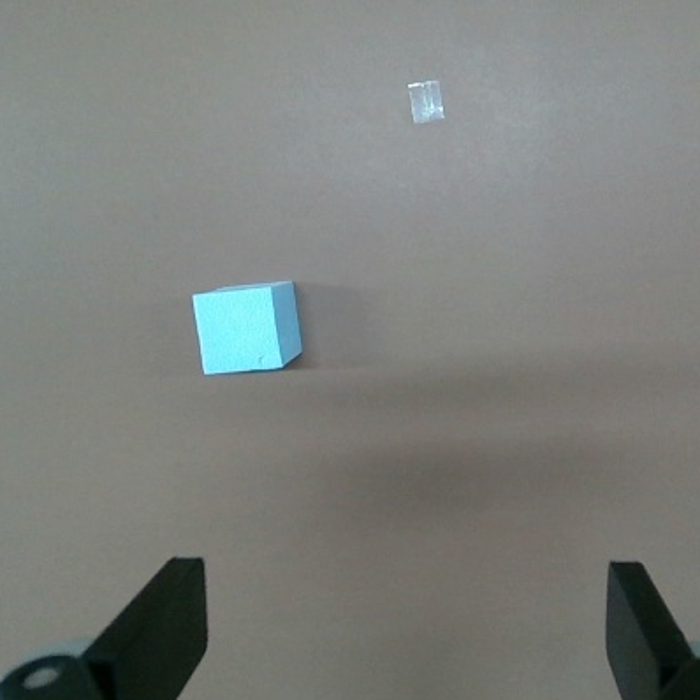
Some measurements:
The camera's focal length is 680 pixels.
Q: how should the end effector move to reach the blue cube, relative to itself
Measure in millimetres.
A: left by 139; up by 26; forward by 338
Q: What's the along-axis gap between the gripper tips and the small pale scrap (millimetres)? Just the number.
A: 379
